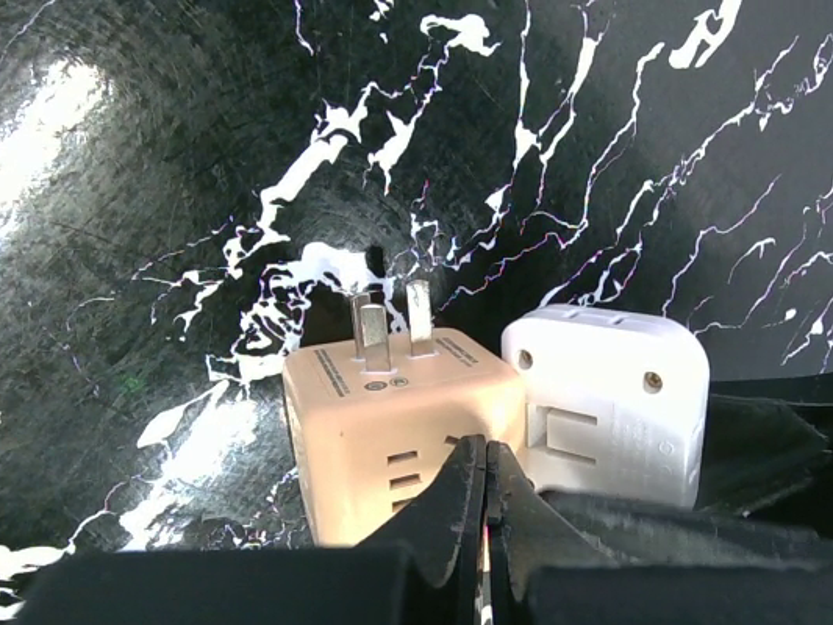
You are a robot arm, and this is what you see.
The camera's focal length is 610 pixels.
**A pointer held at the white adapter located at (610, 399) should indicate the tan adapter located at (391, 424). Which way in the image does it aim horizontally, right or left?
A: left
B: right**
A: left

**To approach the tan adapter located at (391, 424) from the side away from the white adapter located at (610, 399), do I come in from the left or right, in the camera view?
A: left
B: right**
A: left

